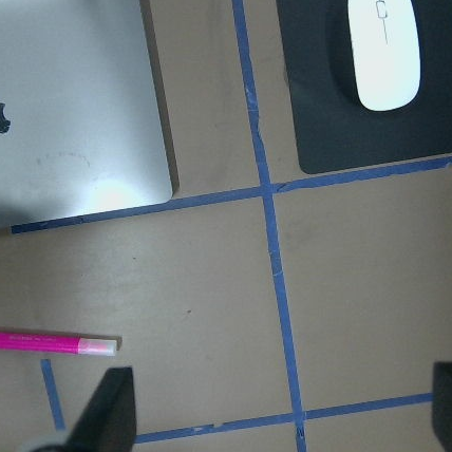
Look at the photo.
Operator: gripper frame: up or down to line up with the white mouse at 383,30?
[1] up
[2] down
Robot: 1
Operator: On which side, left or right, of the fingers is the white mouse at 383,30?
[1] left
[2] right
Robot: 2
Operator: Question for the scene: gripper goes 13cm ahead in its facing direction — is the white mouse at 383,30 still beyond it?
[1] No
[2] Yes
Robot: 2
